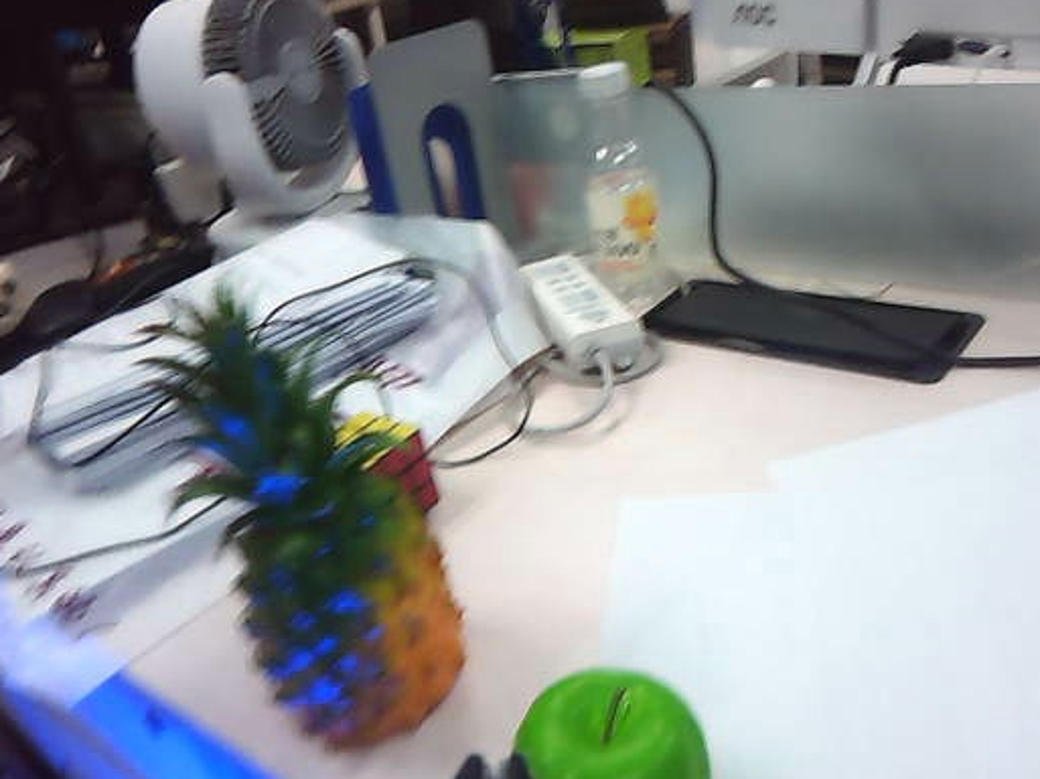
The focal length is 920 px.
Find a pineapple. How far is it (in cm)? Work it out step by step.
Position in the image: (353, 615)
Endpoints: (213, 306), (399, 730)
Apparent size = √((399 − 213)² + (730 − 306)²) = 463 px
True size ≈ 20.9 cm
Distance = focal length × true size ÷ apparent size = 920 × 20.9 ÷ 463 = 41.5 cm
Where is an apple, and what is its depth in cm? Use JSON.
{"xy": [611, 741], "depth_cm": 34.5}
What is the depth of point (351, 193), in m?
1.126
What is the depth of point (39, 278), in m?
1.105
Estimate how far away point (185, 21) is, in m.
0.938
